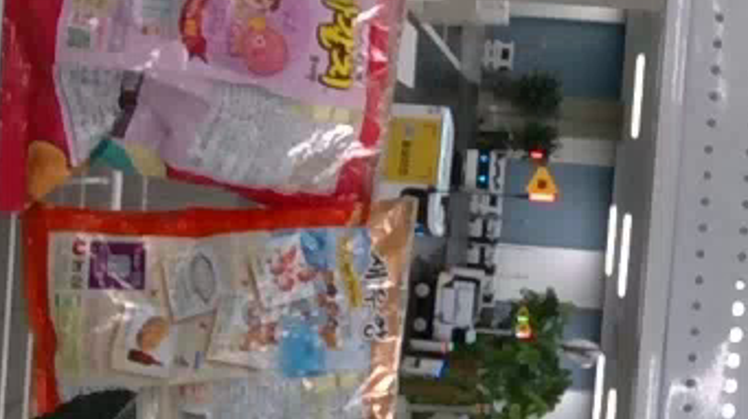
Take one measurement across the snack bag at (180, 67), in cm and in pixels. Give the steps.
True size ≈ 21.0 cm
Endpoints: (3, 60), (391, 76)
Size in pixels = √((391 − 3)² + (76 − 60)²) = 388 px
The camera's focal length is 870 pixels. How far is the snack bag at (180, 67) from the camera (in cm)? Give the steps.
Distance from the camera = focal length × true size ÷ size in pixels = 870 × 21.0 ÷ 388 = 47.1 cm
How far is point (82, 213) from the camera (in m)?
0.47
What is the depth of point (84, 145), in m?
0.44
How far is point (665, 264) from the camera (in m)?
0.53
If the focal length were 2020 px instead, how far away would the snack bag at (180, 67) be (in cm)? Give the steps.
Distance from the camera = focal length × true size ÷ size in pixels = 2020 × 21.0 ÷ 388 = 109.3 cm
